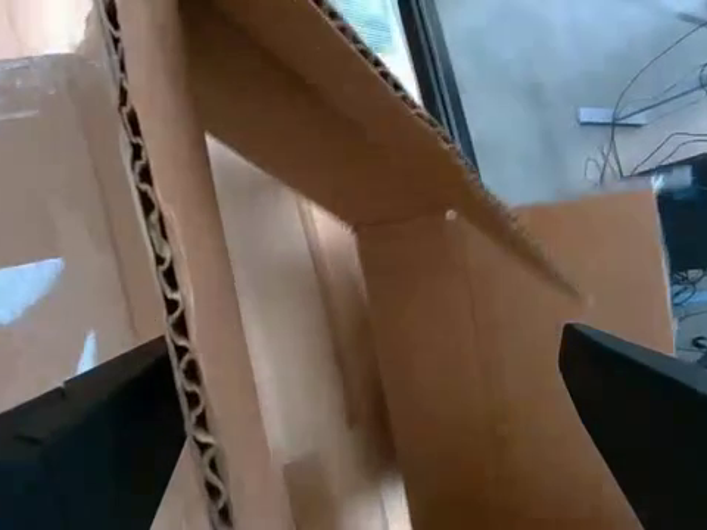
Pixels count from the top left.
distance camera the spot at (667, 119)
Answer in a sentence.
From the lens, the spot at (667, 119) is about 233 cm away.
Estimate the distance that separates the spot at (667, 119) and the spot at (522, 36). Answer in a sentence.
Going straight from the spot at (667, 119) to the spot at (522, 36) covers 83 cm.
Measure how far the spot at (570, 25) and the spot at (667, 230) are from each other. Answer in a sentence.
Measured point to point, the spot at (570, 25) and the spot at (667, 230) are 117 cm apart.
